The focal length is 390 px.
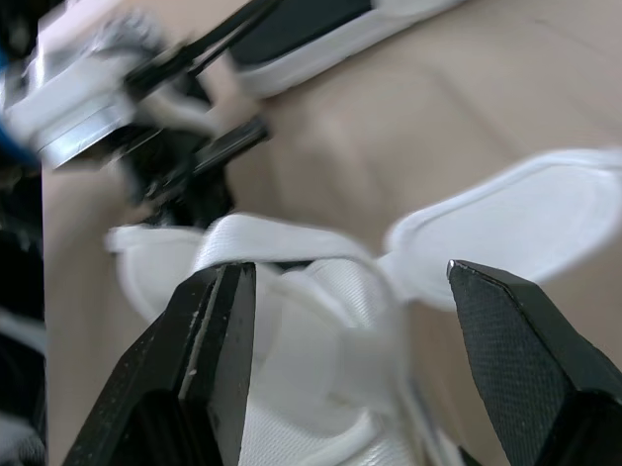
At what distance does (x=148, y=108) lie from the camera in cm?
17.0

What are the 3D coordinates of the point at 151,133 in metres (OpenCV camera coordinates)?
(-0.075, -0.047, 0.182)

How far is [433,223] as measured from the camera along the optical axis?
155 millimetres

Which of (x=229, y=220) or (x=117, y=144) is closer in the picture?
(x=229, y=220)

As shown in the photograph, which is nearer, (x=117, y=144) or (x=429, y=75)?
(x=117, y=144)

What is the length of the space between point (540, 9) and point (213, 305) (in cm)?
27.0

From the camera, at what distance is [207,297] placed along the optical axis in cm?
7.3

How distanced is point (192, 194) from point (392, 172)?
0.108 metres

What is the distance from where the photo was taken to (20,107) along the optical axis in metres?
0.155

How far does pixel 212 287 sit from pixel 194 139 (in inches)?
5.61

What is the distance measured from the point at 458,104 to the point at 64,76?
194 millimetres

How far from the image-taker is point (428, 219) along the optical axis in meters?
0.157

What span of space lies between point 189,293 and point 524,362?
6.3cm

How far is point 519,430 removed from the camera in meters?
0.068

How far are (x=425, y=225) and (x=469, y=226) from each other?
0.055 ft

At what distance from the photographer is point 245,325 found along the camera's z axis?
0.082 meters

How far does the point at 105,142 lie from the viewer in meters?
0.168

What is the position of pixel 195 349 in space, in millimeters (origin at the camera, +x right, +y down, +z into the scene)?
(-19, 19, 62)

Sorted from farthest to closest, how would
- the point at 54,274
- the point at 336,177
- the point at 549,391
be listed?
the point at 54,274, the point at 336,177, the point at 549,391

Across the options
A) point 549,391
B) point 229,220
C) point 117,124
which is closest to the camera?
point 549,391

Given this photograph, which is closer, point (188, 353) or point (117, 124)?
point (188, 353)

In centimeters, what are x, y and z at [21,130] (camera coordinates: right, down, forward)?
(-11.9, -4.2, 15.7)

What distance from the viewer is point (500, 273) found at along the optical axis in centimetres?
8.5
